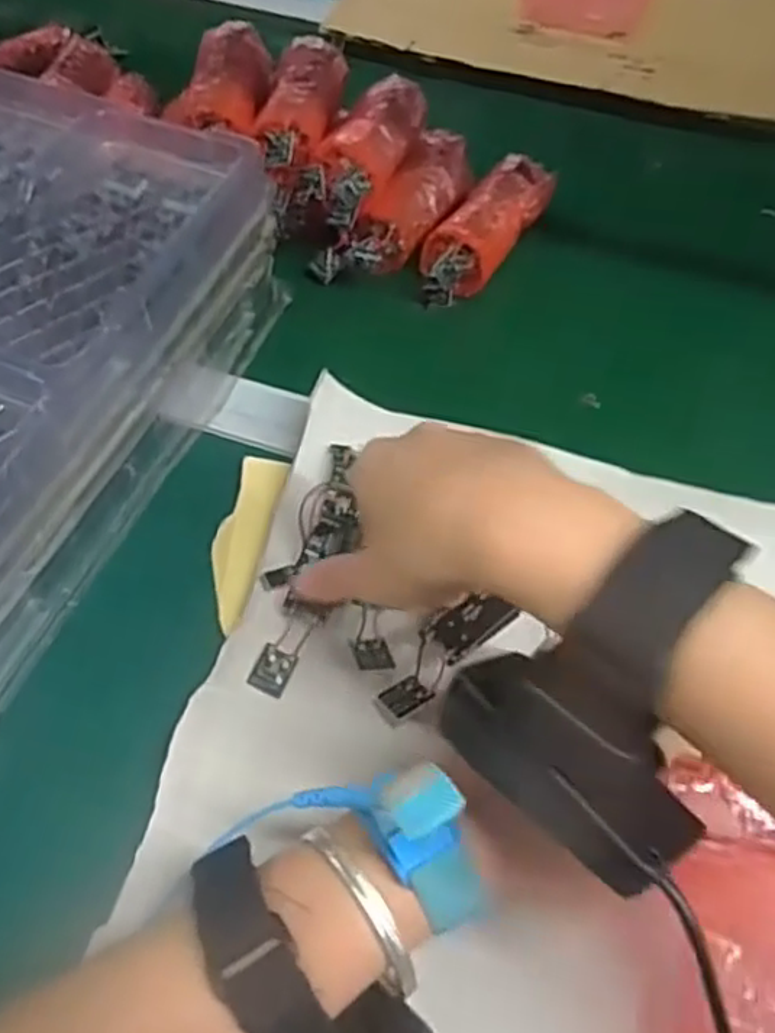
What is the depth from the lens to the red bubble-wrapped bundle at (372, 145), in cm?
51.5
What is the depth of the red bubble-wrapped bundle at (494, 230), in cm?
52.5
